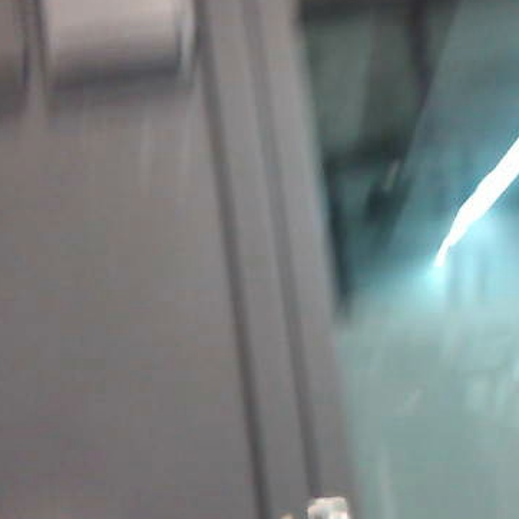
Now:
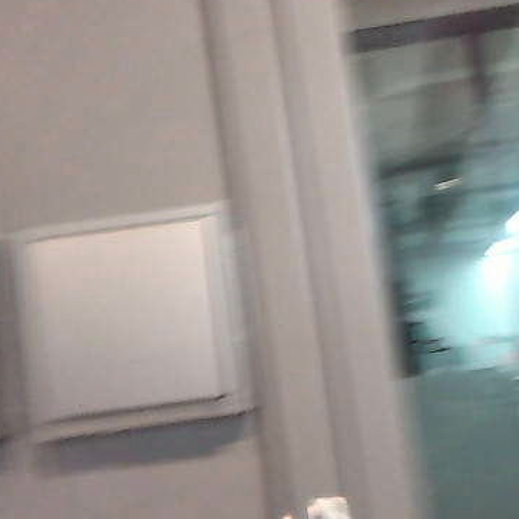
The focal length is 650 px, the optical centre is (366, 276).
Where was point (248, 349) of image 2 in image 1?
[196, 40]
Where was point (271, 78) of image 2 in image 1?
out of view
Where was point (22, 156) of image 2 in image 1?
out of view
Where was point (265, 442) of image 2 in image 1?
[209, 104]
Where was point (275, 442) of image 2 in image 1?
[216, 104]
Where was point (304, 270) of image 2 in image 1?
out of view
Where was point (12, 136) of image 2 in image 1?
out of view
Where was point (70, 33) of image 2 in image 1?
out of view
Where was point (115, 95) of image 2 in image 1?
out of view
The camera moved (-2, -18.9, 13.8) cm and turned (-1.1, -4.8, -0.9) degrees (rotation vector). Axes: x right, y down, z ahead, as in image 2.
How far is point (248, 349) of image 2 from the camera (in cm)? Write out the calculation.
Same point in image 1: (196, 40)
Lens distortion: small
Without the rotation = (196, 40) rotated by (1.1, 4.8, 0.9) degrees = (256, 28)
Shift in y = 28 - 349 = -321 px
Pixels from centre = 28 - 276 = -248 px
Depth = (focal length × move down - pixels from centre × move ahead) / shift = (650 × (-18.9) - (-248) × 13.8) / (-321) = (-12285 - (-3422.4)) / (-321) = -8862.6 / (-321) = 27.6 cm
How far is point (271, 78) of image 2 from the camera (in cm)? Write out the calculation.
Same point in image 1: out of view, so can't triangulate
Estimated depth ≈ 29.5 cm
